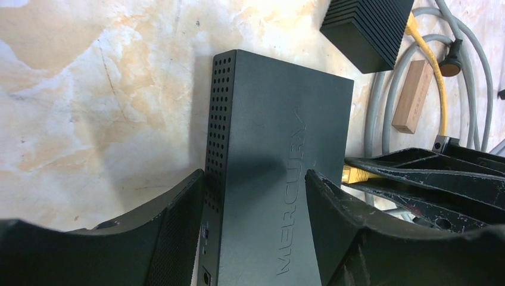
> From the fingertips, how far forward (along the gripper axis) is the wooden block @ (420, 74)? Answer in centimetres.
14.4 centimetres.
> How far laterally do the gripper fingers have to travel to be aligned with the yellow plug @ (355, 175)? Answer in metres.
0.082 metres right.
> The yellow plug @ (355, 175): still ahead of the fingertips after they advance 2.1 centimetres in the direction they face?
Yes.
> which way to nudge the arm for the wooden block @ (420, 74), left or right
Right.
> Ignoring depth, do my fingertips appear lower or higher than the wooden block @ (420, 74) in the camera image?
Lower.
